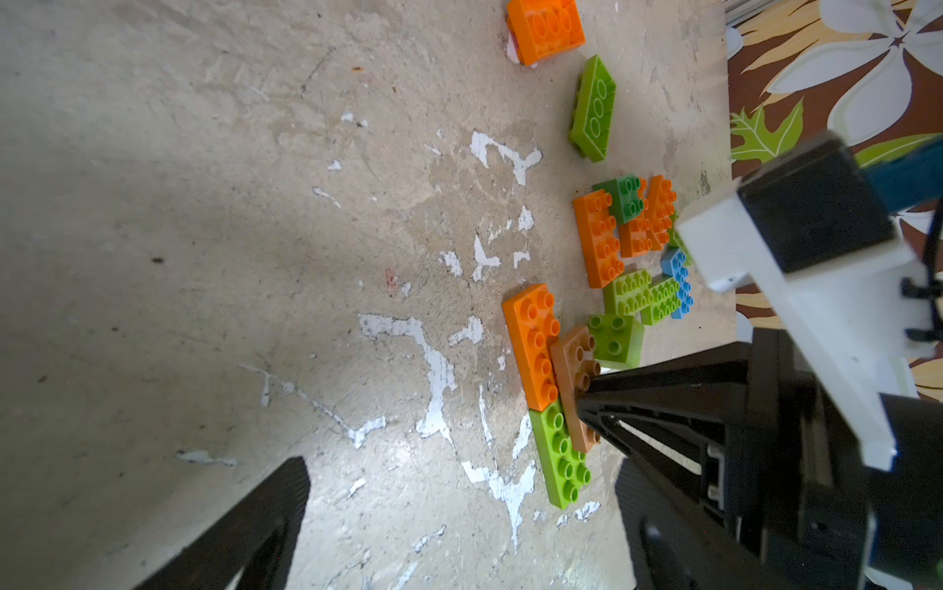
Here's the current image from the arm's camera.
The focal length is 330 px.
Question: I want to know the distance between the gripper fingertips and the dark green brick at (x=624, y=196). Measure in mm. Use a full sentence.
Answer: The gap from the gripper tips to the dark green brick at (x=624, y=196) is around 227 mm.

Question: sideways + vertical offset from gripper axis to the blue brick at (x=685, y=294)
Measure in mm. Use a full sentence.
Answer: To line the gripper up with the blue brick at (x=685, y=294) in its own frame, it should move 232 mm right and 75 mm down.

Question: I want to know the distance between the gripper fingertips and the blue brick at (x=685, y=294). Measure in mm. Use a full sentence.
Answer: The gap from the gripper tips to the blue brick at (x=685, y=294) is around 349 mm.

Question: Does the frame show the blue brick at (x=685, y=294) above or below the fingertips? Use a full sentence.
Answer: The blue brick at (x=685, y=294) appears above the fingertips in the frame.

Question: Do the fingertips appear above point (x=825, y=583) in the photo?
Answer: Yes.

